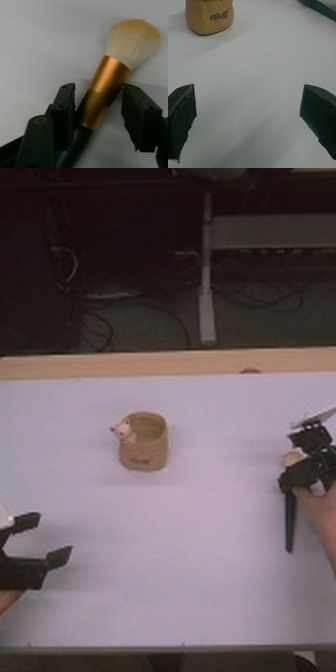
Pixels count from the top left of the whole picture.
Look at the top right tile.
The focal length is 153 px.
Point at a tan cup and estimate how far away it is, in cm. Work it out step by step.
Position in the image: (209, 15)
Endpoints: (185, 17), (233, 17)
Size in the image = 233 - 185 = 48 px
Real size ≈ 8.1 cm
Depth = focal length * real size / size in the image = 153 * 8.1 / 48 = 25.8 cm
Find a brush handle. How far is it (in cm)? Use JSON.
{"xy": [327, 14], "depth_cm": 32.9}
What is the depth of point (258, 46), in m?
0.261
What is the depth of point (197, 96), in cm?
19.6
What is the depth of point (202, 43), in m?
0.254
